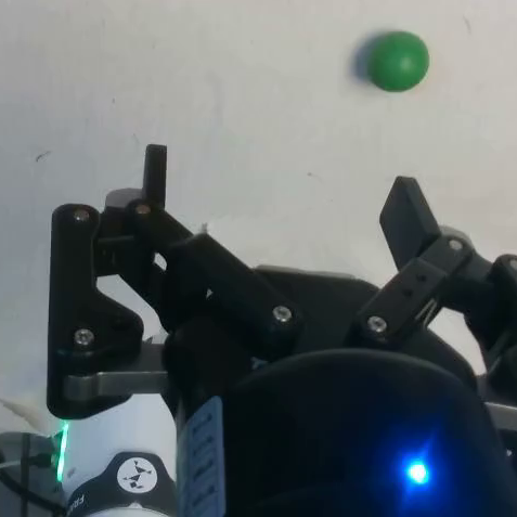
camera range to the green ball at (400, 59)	471 millimeters
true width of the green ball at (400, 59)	41 millimeters
